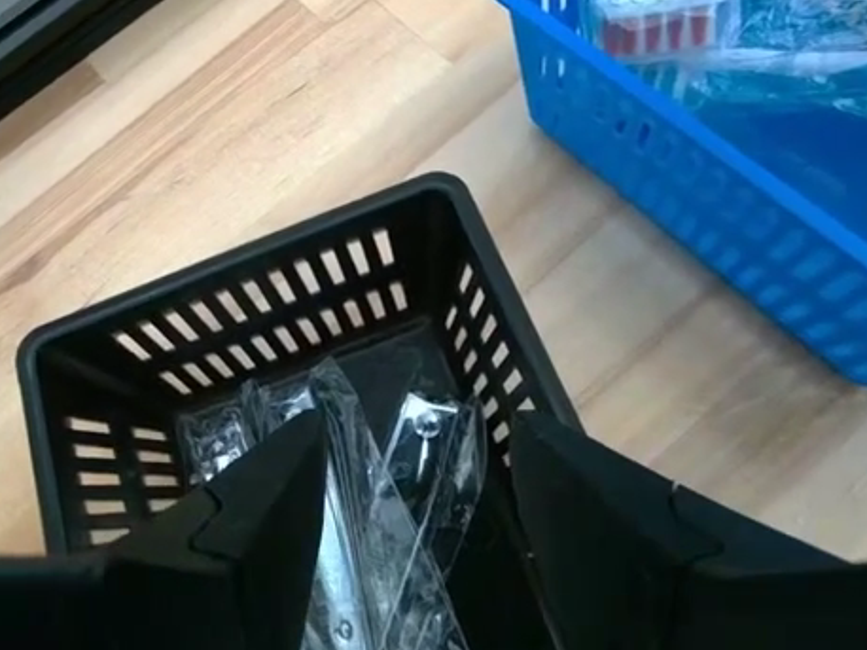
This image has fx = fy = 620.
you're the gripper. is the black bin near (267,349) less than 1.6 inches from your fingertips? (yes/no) No
